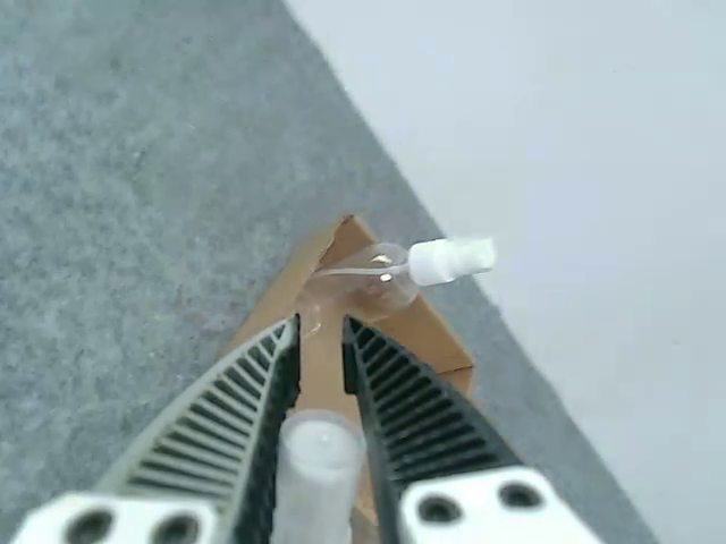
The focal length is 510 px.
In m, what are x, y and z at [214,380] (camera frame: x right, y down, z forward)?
(-0.031, 0.021, 0.108)

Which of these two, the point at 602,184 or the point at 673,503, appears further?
the point at 673,503

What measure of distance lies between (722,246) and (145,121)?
0.512 m

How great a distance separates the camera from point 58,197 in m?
0.278

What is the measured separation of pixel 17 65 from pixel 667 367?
0.654 metres

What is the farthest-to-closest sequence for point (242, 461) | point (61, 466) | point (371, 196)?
point (371, 196) → point (61, 466) → point (242, 461)

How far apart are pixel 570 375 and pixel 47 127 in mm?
602

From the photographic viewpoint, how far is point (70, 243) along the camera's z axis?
0.275 m

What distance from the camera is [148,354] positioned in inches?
11.10

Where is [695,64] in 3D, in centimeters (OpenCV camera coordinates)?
(27.9, -18.0, 42.6)

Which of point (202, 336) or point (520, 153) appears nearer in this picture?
point (202, 336)

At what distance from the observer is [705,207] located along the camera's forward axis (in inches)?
18.84

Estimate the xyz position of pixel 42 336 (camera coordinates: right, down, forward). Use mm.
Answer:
(-155, 27, 250)

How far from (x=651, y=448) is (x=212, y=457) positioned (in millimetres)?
716

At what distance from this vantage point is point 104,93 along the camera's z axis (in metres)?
0.319

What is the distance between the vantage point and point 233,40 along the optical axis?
42.4cm

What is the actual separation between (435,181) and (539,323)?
21.1 cm

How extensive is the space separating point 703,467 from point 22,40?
0.807 metres

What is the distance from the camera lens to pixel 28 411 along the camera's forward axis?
9.29 inches

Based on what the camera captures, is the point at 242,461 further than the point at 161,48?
No

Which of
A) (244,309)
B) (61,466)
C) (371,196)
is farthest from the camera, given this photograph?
(371,196)

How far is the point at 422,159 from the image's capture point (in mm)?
575

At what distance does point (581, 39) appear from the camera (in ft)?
1.494
